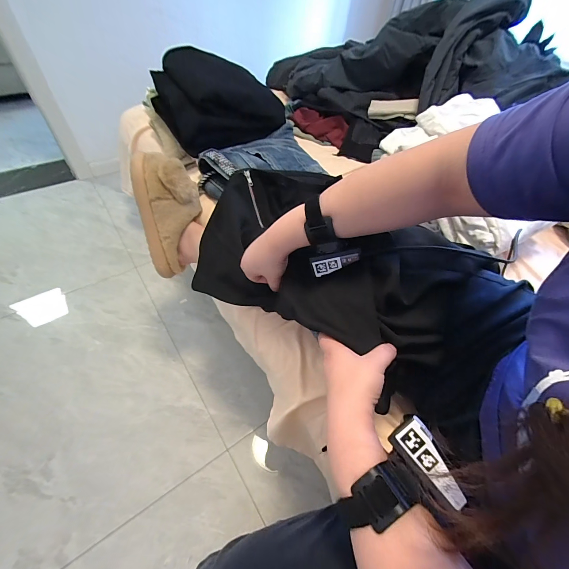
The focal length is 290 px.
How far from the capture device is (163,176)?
1.900 feet

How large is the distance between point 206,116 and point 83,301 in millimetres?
831

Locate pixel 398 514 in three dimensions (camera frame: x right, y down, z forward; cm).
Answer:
(8.7, 17.5, 21.7)

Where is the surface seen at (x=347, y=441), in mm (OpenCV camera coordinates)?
(56, 138, 252)

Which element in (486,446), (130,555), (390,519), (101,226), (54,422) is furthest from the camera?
(101,226)

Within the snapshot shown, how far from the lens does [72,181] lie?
160.2 centimetres

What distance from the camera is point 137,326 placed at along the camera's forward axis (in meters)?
1.018

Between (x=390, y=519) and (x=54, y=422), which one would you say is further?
(x=54, y=422)

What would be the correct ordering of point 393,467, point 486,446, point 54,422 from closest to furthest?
1. point 393,467
2. point 486,446
3. point 54,422

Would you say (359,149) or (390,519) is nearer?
(390,519)

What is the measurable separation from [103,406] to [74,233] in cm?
89.8

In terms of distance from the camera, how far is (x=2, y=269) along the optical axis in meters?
1.183

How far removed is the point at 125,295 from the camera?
1123 mm

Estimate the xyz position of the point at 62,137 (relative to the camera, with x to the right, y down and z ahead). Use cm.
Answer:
(-116.2, -76.7, 149.1)

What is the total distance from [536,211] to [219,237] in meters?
0.492

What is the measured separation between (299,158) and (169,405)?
820 mm

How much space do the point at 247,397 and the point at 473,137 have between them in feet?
2.790

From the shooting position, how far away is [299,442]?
595mm

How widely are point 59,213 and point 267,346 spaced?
1.470m

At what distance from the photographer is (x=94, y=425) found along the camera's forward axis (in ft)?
2.696

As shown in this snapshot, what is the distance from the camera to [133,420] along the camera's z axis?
836mm

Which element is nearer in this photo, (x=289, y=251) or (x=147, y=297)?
(x=289, y=251)

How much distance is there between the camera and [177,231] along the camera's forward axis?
0.627m
